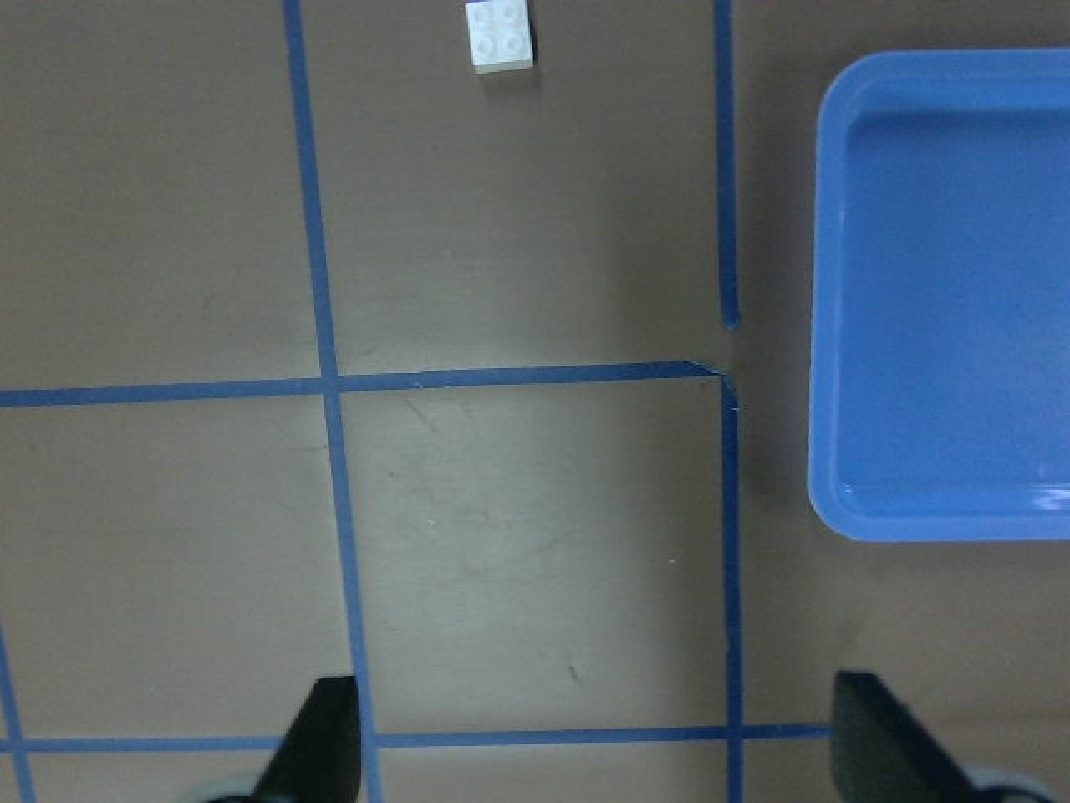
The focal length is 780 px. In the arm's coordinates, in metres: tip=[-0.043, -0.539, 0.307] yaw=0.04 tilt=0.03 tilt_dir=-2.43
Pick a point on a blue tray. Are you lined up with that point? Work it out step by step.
Blue tray: pixel (942, 363)
Spot straight below the gripper: (576, 429)
Offset right in the image ≈ 0.218 m
Offset up in the image ≈ 0.035 m
Image right, in the arm's axes = (cos(yaw), sin(yaw)) = (cos(0.04), sin(0.04)) = (0.999, 0.040)
Image up, in the arm's axes = (-sin(yaw), cos(yaw)) = (-0.040, 0.999)
Move = offset right · image right + offset up · image up = 0.218 · (0.999, 0.040) + 0.035 · (-0.040, 0.999) = (0.216, 0.044) m
Target = tip + move = (-0.043, -0.539) + (0.216, 0.044) = (0.173, -0.495) m
Distance to move = √(0.216² + 0.044²) = 0.220 m
Lined up (within 0.02 m)? 0.220 ≥ 0.02, so no
